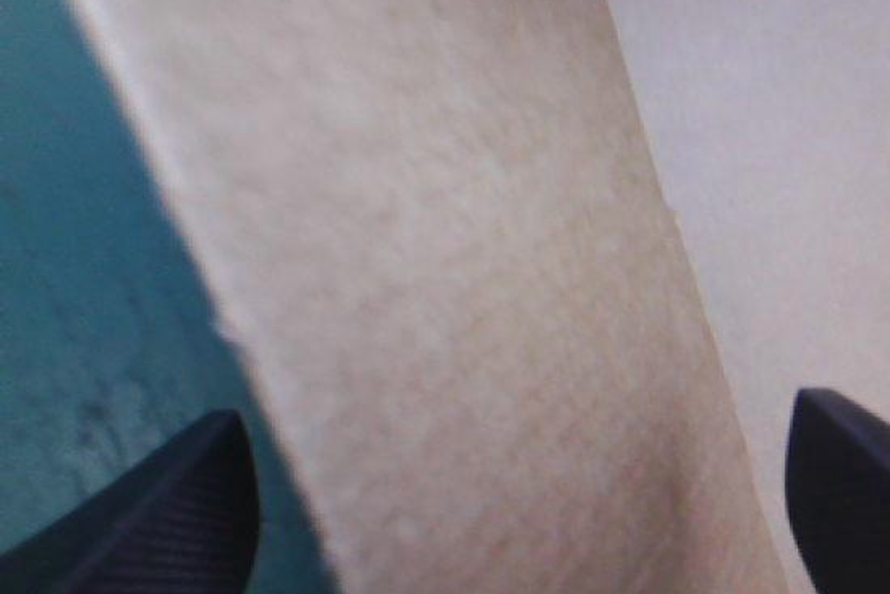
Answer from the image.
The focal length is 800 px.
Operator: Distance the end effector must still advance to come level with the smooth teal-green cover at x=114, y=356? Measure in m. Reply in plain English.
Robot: The smooth teal-green cover is 0.068 m ahead.
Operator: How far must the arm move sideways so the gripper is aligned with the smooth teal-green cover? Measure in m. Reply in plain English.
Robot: Approximately 0.094 m left.
